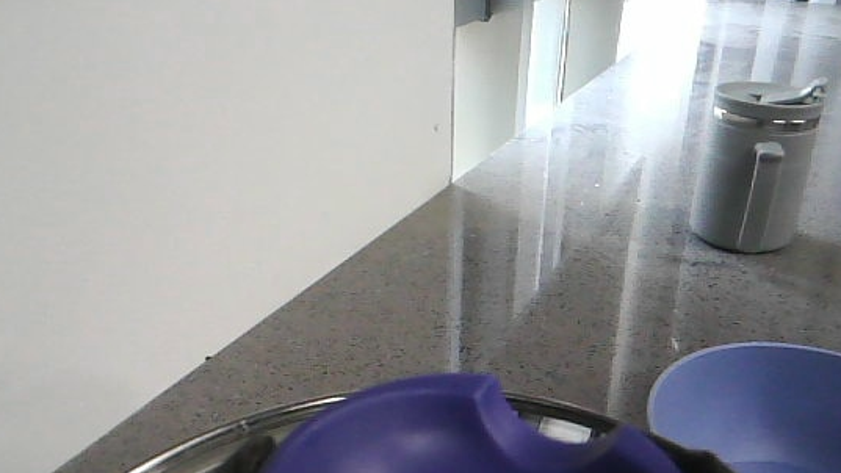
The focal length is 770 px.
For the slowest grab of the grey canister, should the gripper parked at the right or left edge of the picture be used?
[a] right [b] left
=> b
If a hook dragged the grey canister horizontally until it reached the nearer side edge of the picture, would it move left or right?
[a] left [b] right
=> b
